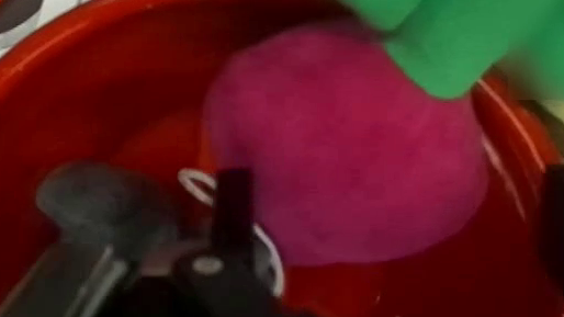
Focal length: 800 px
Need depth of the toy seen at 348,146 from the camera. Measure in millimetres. ~156 millimetres
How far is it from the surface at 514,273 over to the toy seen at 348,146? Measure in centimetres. ~6.3 centimetres
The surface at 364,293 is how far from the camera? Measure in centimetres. ~22.7 centimetres
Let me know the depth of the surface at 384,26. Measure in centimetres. ~15.0 centimetres
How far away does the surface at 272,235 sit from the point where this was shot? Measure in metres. ~0.167 metres
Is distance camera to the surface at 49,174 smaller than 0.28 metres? yes
